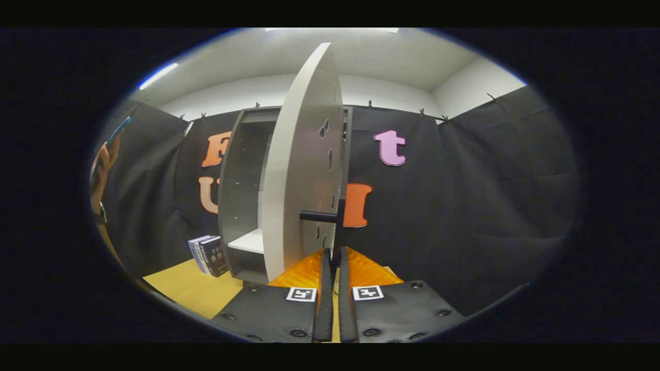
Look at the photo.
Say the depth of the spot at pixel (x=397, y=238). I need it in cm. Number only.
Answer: 88.1
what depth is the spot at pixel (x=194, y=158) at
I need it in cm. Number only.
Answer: 93.5
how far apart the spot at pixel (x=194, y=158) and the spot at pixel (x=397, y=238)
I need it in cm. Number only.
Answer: 154.2
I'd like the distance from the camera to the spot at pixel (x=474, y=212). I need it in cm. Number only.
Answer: 67.4
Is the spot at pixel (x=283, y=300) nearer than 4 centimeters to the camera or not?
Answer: no
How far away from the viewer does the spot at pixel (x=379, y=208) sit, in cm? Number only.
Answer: 88.1
